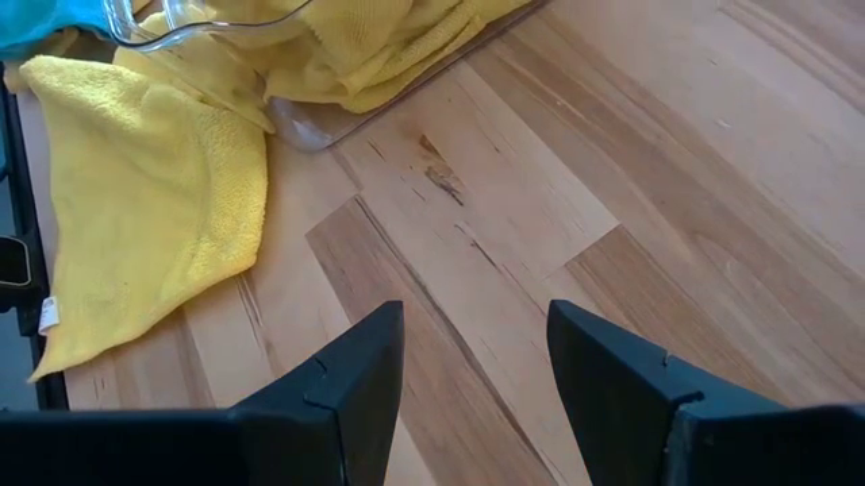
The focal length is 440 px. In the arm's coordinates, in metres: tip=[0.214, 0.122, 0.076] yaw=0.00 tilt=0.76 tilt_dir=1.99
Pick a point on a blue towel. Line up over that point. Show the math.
Blue towel: at (41, 26)
Going straight down, the gripper lands at: (538, 350)
Error right in the picture ~ -0.362 m
Error up in the picture ~ 0.253 m
Picture right, in the arm's axes = (cos(yaw), sin(yaw)) = (cos(0.00), sin(0.00)) = (1.000, 0.000)
Picture up, in the arm's axes = (-sin(yaw), cos(yaw)) = (0.000, 1.000)
Move = error right * picture right + error up * picture up = -0.362 * (1.000, 0.000) + 0.253 * (0.000, 1.000) = (-0.362, 0.253) m
Target = tip + move = (0.214, 0.122) + (-0.362, 0.253) = (-0.148, 0.375) m
Distance to move = sqrt((-0.362)**2 + 0.253**2) = 0.442 m
Already lined up (within 0.02 m)? 0.442 >= 0.02, so no
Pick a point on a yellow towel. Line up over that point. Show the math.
Yellow towel: at (160, 162)
Going straight down, the gripper lands at: (538, 350)
Error right in the picture ~ -0.216 m
Error up in the picture ~ 0.115 m
Picture right, in the arm's axes = (cos(yaw), sin(yaw)) = (cos(0.00), sin(0.00)) = (1.000, 0.000)
Picture up, in the arm's axes = (-sin(yaw), cos(yaw)) = (0.000, 1.000)
Move = error right * picture right + error up * picture up = -0.216 * (1.000, 0.000) + 0.115 * (0.000, 1.000) = (-0.216, 0.115) m
Target = tip + move = (0.214, 0.122) + (-0.216, 0.115) = (-0.002, 0.237) m
Distance to move = sqrt((-0.216)**2 + 0.115**2) = 0.245 m
Already lined up (within 0.02 m)? 0.245 >= 0.02, so no
